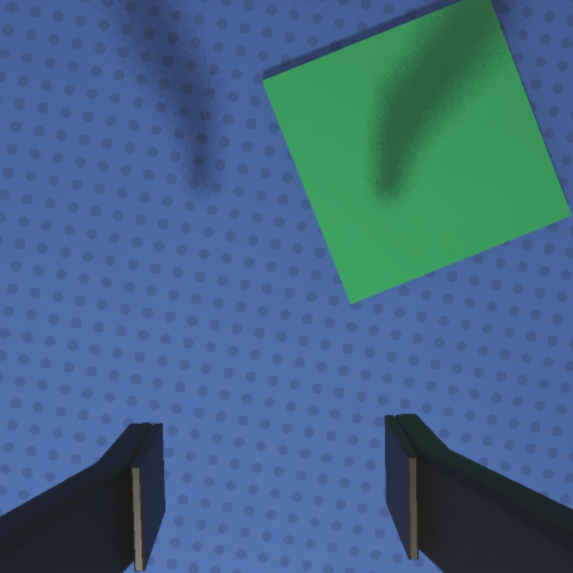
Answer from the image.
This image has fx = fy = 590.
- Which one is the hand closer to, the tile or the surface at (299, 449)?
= surface at (299, 449)
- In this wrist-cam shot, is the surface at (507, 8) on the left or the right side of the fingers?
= right
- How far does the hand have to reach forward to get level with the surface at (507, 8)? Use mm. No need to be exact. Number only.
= 114
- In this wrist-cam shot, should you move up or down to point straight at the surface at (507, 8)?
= up
